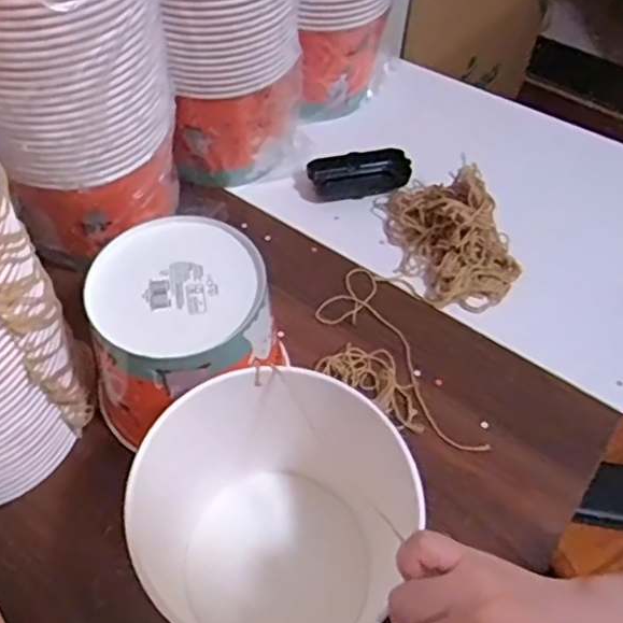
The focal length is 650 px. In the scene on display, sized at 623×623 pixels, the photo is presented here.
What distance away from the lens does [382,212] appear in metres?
0.70

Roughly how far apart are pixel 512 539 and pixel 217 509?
21.6cm

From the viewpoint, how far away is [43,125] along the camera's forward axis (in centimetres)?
46.5

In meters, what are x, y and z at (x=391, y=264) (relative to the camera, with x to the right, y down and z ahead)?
(0.079, -0.049, 0.661)

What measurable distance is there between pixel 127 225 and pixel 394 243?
27.3 centimetres

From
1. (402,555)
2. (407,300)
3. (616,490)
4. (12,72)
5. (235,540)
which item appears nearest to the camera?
(402,555)

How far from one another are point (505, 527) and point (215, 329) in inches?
10.31

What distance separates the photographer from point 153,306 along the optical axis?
460 millimetres

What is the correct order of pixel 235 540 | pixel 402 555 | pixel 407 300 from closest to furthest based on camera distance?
pixel 402 555 < pixel 235 540 < pixel 407 300

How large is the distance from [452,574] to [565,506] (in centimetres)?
22.7

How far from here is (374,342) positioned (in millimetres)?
602

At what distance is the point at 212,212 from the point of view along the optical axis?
2.254ft

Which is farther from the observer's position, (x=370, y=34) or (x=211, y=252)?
(x=370, y=34)

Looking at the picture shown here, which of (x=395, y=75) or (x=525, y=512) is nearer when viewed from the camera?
(x=525, y=512)

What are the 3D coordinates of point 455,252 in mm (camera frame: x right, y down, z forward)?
(138, -59, 637)

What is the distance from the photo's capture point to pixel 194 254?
1.604 ft

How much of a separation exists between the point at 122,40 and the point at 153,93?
0.07 meters

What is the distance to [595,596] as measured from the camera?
1.139 ft

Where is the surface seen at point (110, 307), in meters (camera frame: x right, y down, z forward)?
(-0.142, -0.004, 0.446)

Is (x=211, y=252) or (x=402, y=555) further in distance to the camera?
(x=211, y=252)

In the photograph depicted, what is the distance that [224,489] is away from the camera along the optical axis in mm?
494

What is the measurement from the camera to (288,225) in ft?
2.25
